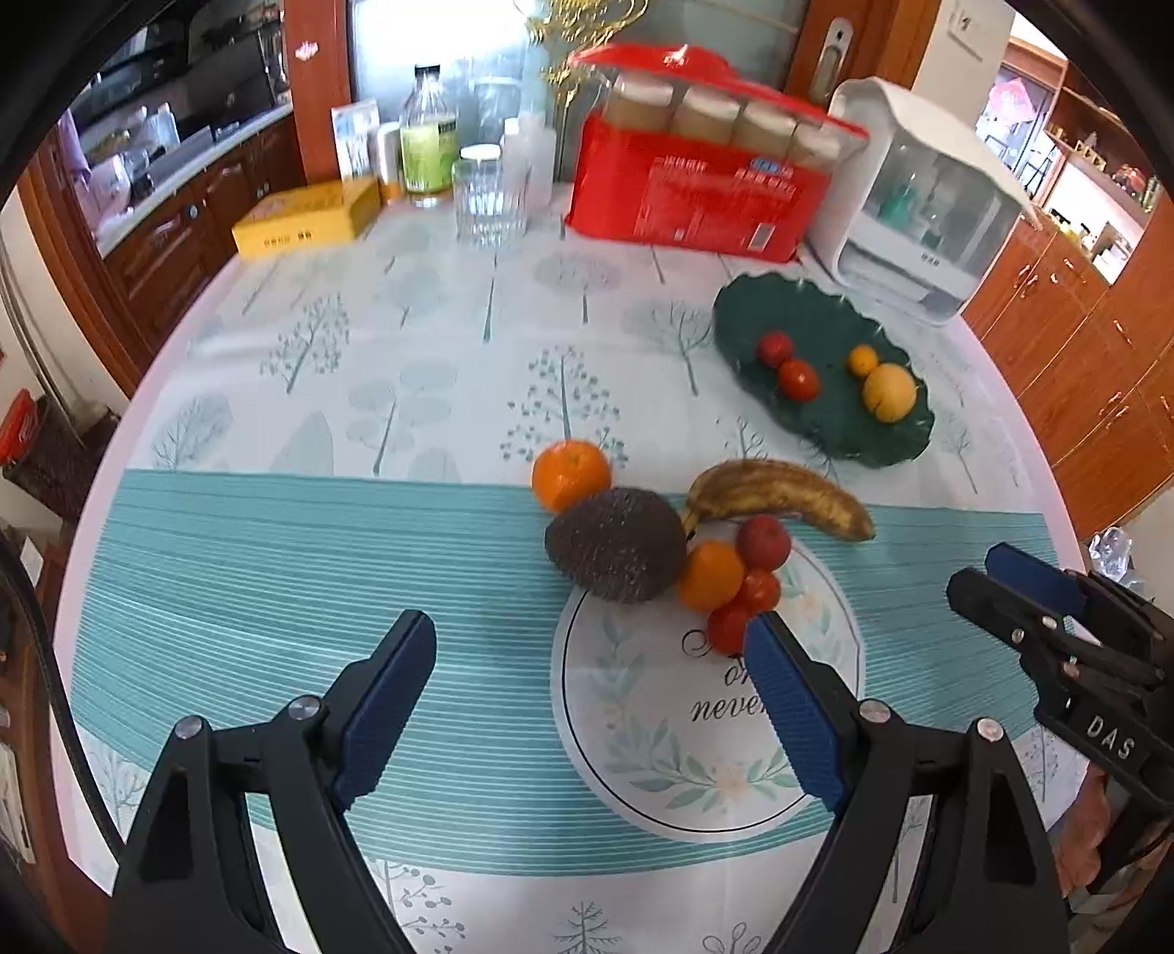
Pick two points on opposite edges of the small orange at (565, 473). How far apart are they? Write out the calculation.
Physical span ~ 4.6 cm
Endpoints: (532, 489), (604, 455)
Span in the image = sqrt((604 - 532)**2 + (489 - 455)**2) = 80 px
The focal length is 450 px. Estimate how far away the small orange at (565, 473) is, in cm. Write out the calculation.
Distance = focal length * physical span / span in the image = 450 * 4.6 / 80 = 25.9 cm
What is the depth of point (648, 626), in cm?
24.8
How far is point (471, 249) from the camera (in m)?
0.415
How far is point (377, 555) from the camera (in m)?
0.249
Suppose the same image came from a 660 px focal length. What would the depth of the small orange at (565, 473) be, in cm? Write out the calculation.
Distance = focal length * physical span / span in the image = 660 * 4.6 / 80 = 37.9 cm
